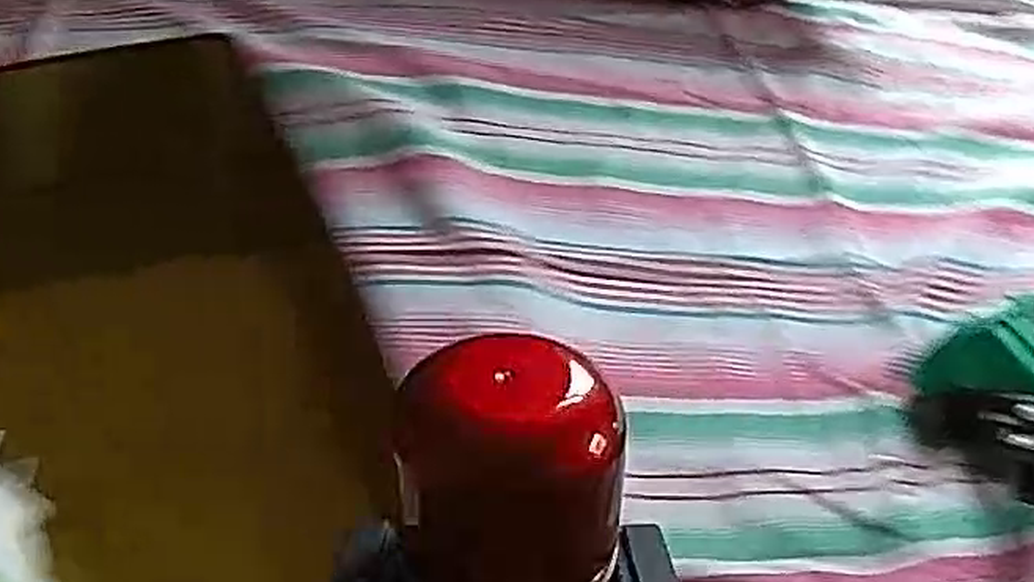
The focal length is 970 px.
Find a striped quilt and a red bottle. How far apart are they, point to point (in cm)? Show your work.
Striped quilt: pixel (745, 206), depth ≈ 39.0 cm
Red bottle: pixel (509, 441), depth ≈ 9.3 cm
Gap in the image plane ≈ 11.3 cm
Depth gap = 39.0 − 9.3 = 29.7 cm
Straight-line distance = √(gap in the image plane² + depth gap²) = √(11.3² + 29.7²) = 31.8 cm
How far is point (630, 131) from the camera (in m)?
0.419
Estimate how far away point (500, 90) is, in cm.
42.3
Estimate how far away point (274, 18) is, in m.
0.442
